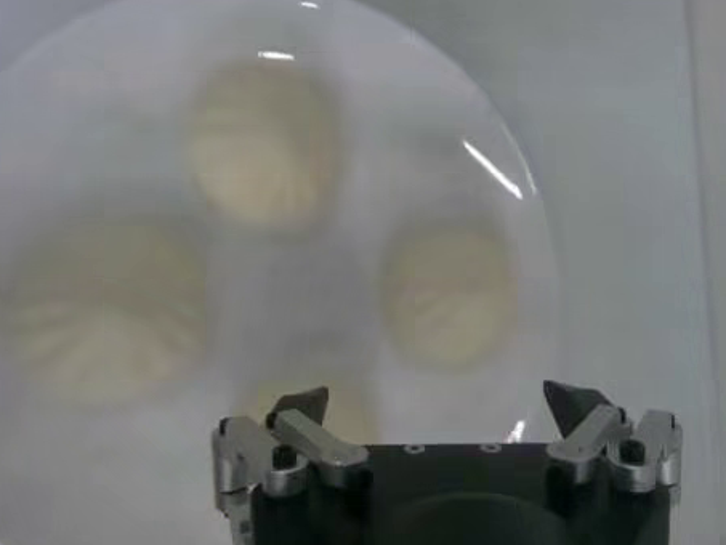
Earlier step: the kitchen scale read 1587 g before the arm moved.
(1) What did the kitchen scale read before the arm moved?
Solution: 1587 g
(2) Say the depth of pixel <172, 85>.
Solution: Approximately 26.2 cm.
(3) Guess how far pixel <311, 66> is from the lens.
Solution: 28.3 cm from the camera.
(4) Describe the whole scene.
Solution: A camera looks down past a black and silver gripper at several pale, round, bun-like items. They look blurry beneath what seems to be a clear or hazy round cover with a few bright reflections. The surface around it is light grey.
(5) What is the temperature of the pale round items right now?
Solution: I can't tell their temperature from a photo.
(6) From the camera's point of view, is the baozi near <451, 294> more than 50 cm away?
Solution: no
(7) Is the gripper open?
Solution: Yes, it's open.
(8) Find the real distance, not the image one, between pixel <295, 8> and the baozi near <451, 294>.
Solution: My estimate is 17.5 cm.
